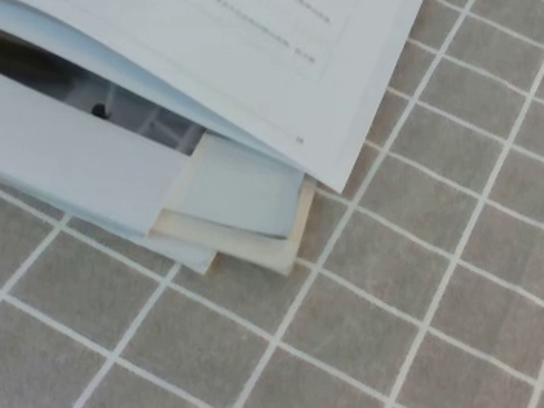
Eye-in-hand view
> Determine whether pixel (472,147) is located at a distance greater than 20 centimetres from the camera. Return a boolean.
true
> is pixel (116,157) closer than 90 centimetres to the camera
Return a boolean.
true
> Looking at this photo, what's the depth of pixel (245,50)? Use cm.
41.3
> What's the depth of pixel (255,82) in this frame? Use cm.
40.6
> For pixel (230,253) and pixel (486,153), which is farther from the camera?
pixel (486,153)
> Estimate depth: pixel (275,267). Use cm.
36.8
